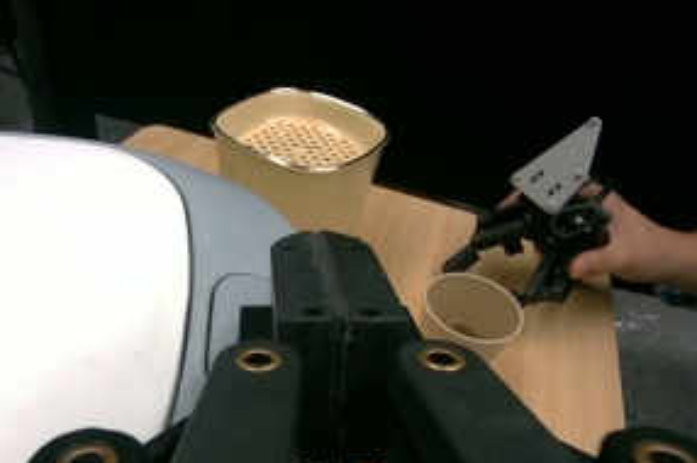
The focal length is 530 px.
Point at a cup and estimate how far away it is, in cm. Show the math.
Pixel: (471, 310)
Edges: (425, 297), (519, 330)
Size in pixels = √((519 − 425)² + (330 − 297)²) = 100 px
Actual size ≈ 7.2 cm
Distance = focal length × actual size ÷ size in pixels = 530 × 7.2 ÷ 100 = 38.2 cm
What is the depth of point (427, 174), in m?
1.01
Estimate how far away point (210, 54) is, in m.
1.11
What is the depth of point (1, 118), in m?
2.08
